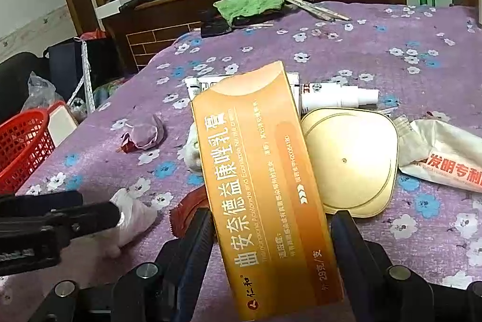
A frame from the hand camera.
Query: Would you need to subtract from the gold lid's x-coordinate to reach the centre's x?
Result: Yes
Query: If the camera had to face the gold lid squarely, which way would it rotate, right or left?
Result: Right
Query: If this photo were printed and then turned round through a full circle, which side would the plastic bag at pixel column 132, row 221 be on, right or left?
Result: Left
